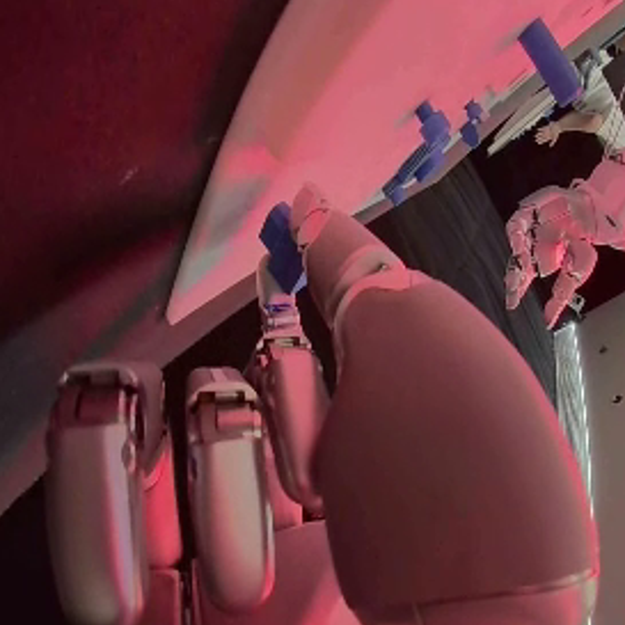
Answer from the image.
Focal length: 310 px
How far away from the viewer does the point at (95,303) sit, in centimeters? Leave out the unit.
9.7

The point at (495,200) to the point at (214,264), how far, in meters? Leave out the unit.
2.686

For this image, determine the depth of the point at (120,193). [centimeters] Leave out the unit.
7.0

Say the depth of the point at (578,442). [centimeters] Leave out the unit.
144.4

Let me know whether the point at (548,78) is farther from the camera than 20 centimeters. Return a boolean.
false

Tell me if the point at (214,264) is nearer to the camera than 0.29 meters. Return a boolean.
true

